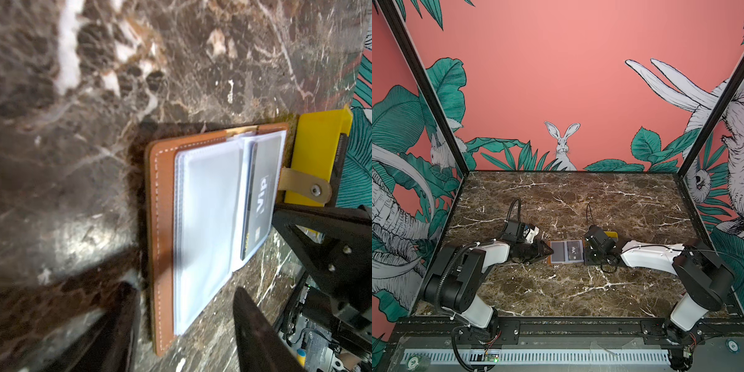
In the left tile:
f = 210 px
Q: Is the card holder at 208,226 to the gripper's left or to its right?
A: right
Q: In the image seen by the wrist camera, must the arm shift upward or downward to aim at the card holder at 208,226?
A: up
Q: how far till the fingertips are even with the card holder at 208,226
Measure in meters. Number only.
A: 0.03
